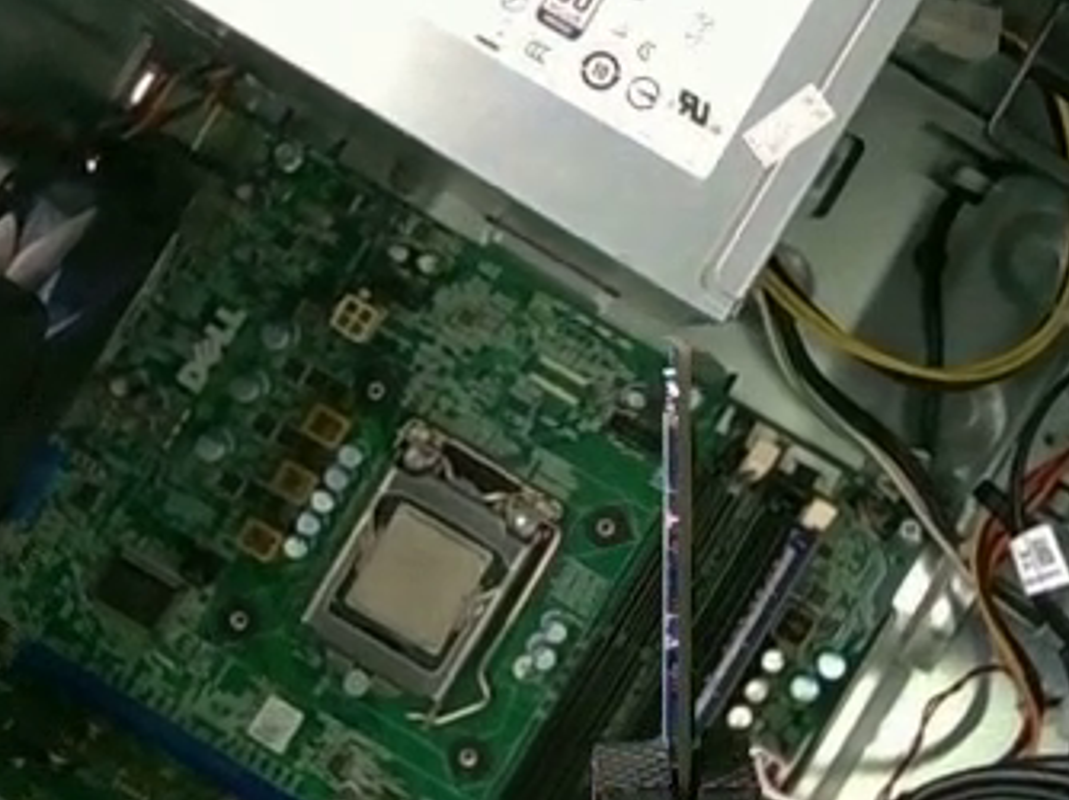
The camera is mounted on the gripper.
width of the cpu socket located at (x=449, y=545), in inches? around 2.0 inches
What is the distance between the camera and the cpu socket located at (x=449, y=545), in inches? around 13.8 inches
